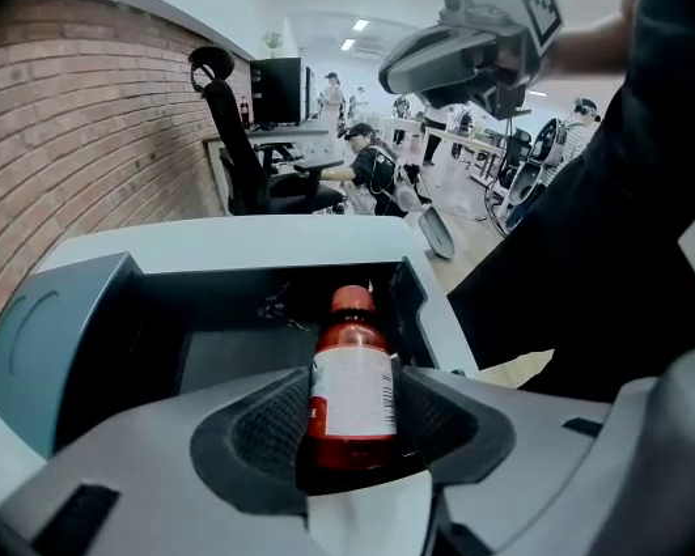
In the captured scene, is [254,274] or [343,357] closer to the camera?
[343,357]

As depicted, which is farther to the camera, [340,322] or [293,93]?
[293,93]

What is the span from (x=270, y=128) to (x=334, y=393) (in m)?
1.480

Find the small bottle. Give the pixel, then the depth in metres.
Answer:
(352, 391), 0.084 metres

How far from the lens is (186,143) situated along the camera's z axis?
785mm

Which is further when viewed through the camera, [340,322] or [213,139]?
[213,139]

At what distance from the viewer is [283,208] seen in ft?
3.035

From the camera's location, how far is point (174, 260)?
0.648ft

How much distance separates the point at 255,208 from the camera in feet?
2.817

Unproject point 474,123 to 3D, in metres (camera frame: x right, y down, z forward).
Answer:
(2.066, -2.515, 2.354)

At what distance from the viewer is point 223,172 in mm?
1136

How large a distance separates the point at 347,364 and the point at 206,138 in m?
1.587

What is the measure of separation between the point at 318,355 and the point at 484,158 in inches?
167.17

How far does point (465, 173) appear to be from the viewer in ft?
9.762

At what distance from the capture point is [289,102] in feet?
3.531

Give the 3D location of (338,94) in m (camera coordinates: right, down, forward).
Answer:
(-0.172, -3.118, 2.608)

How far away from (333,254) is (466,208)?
9.149 feet

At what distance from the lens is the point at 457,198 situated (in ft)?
8.209
